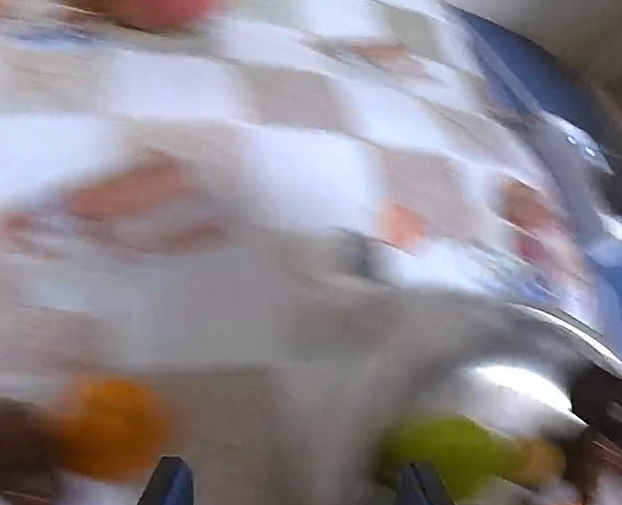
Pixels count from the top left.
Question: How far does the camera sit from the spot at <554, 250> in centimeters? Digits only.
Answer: 31.9

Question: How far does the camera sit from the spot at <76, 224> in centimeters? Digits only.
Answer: 20.3

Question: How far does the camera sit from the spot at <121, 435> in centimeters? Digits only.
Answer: 14.6

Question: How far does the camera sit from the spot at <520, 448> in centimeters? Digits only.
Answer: 22.0

